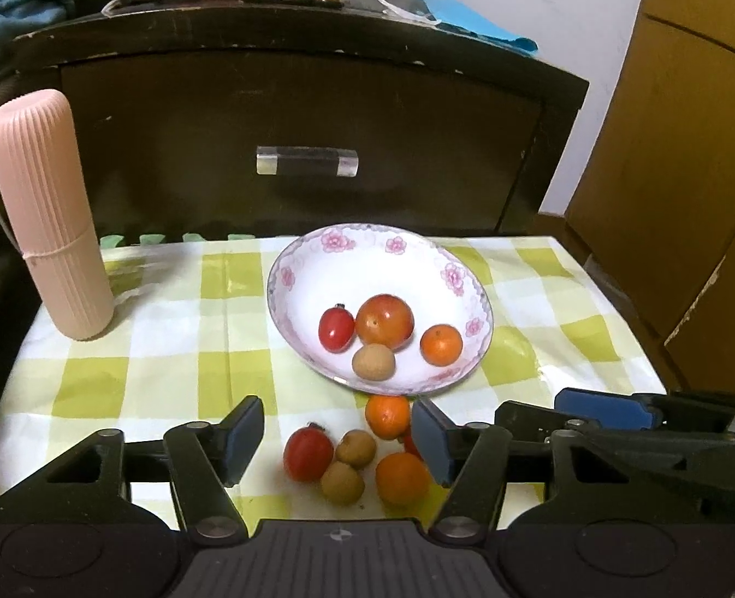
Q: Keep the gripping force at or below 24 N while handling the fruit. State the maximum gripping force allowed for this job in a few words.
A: 24 N
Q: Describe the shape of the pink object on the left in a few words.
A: Tall, ribbed cylinder
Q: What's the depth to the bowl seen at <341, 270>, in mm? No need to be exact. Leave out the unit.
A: 366
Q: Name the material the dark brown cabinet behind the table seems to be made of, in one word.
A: Wood
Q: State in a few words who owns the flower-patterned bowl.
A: Can't tell from the photo
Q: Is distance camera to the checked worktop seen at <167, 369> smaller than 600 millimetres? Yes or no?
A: yes
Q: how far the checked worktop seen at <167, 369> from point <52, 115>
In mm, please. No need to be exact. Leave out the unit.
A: 193
